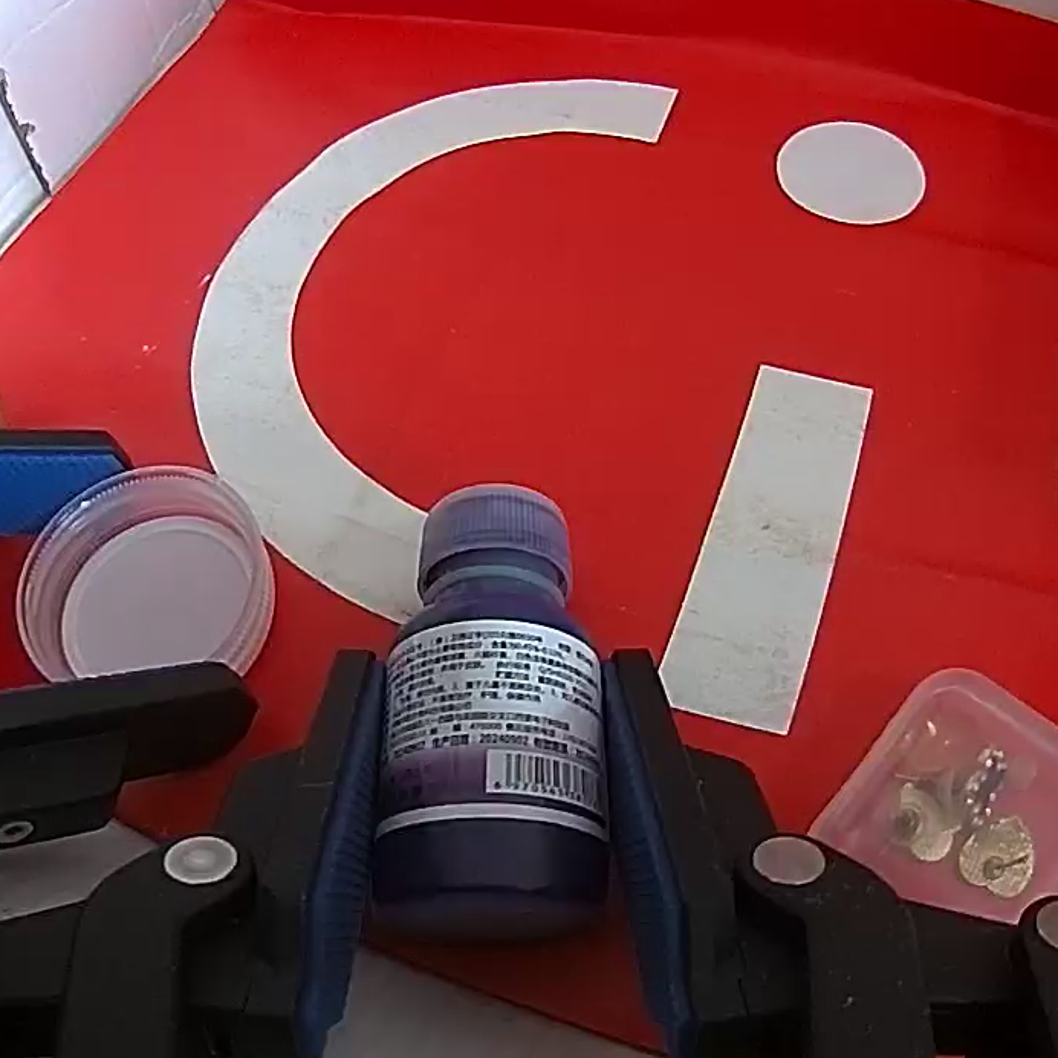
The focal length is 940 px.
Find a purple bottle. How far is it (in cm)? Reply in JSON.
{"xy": [494, 705], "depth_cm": 10.4}
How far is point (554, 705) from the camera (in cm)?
10.6
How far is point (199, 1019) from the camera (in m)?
0.061
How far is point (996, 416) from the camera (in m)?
0.149
